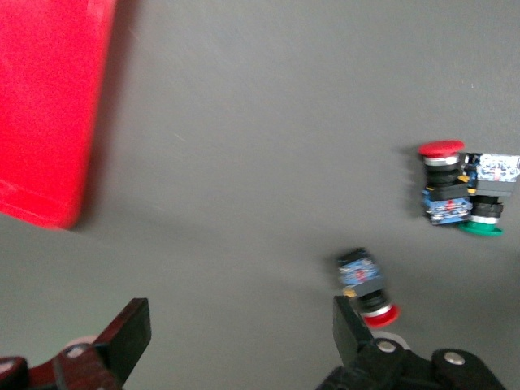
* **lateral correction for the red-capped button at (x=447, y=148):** right
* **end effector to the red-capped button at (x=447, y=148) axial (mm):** 126
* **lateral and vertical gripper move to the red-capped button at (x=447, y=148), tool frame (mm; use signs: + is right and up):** (176, 97)
